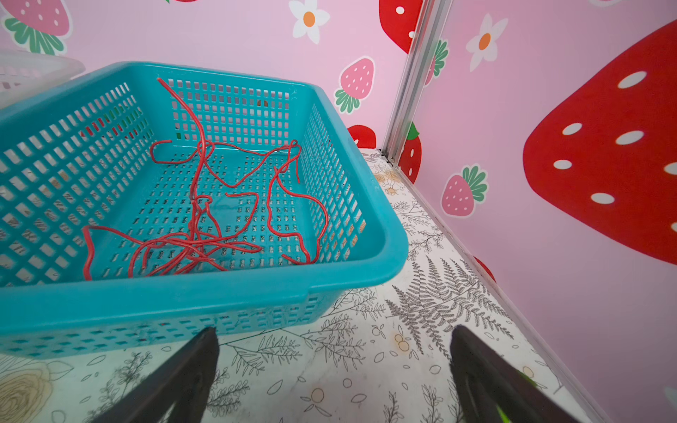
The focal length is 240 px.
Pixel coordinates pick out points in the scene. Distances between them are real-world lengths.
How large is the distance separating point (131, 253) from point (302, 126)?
0.27m

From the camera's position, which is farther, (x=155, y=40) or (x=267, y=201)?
(x=155, y=40)

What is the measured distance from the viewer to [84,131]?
0.22 m

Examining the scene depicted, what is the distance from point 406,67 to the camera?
1.475 feet

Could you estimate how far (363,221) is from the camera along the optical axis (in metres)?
0.17

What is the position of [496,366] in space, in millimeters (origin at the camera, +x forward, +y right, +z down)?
(72, 49, 45)

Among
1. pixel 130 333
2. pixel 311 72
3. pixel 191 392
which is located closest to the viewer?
pixel 191 392

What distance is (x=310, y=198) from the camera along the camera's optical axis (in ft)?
0.90

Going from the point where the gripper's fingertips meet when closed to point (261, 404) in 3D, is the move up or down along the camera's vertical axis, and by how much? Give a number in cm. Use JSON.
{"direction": "down", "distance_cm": 6.9}

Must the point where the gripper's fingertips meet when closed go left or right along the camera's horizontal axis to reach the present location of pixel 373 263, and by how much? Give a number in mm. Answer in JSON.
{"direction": "right", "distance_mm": 19}

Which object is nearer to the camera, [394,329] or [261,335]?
[261,335]

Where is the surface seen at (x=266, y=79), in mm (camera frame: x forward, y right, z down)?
(356, -102, -179)

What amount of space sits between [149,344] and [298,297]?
0.14 m

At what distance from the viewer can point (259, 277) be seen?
103 mm

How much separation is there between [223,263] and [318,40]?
1.184 feet

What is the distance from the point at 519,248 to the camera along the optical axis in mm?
286

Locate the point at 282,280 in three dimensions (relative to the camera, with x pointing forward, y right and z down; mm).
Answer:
(103, -23, 29)

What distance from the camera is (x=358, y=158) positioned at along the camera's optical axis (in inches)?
8.04

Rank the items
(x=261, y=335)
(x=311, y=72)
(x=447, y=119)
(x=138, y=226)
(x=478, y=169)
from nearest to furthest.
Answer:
(x=261, y=335) → (x=138, y=226) → (x=478, y=169) → (x=447, y=119) → (x=311, y=72)

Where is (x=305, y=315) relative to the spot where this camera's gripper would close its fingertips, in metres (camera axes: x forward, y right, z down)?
(0.079, -0.022, 0.024)

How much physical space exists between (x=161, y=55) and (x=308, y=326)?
41.8 cm

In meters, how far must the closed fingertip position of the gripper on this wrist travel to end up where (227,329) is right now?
0.10

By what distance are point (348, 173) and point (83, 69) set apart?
32.3 cm

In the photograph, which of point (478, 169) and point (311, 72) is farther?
point (311, 72)

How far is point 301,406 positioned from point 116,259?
0.20 metres

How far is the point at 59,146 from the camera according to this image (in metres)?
0.19

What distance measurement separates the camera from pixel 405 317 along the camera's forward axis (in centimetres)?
21.8
